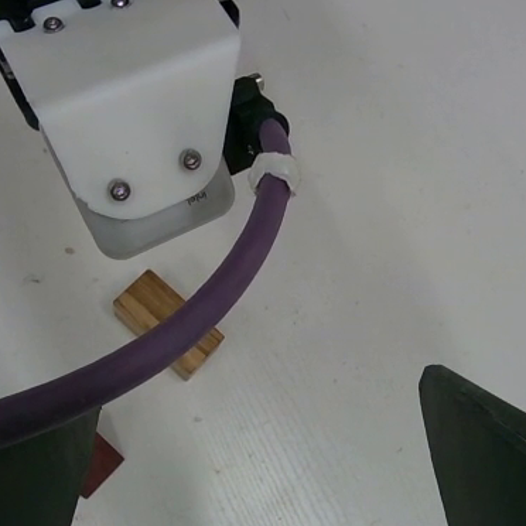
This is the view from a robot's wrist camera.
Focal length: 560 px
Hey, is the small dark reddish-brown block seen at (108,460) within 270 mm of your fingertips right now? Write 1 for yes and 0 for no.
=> 1
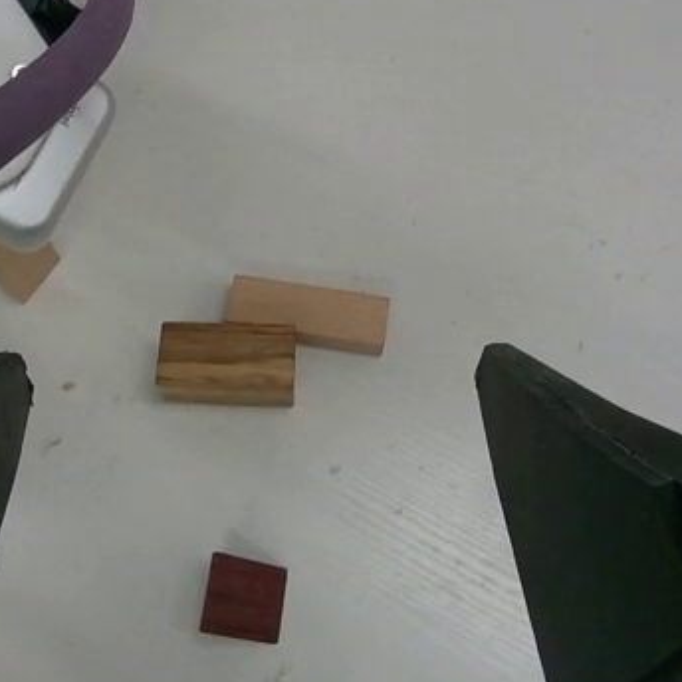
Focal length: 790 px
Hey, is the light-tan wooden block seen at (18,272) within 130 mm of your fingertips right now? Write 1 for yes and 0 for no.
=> 0
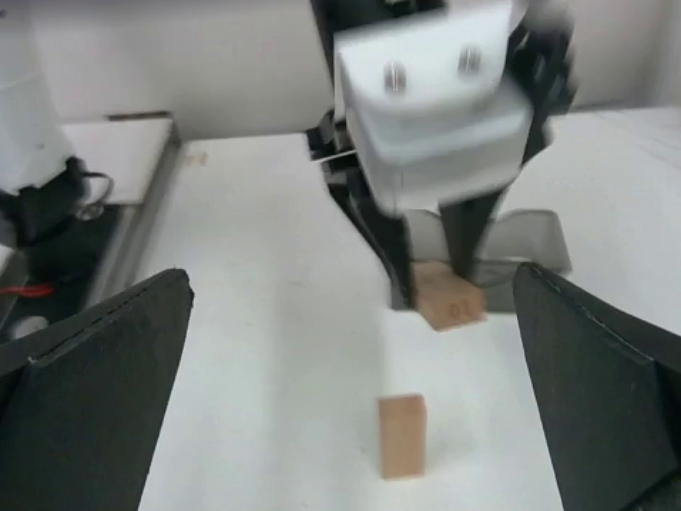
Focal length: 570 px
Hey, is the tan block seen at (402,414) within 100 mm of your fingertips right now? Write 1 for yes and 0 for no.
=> 0
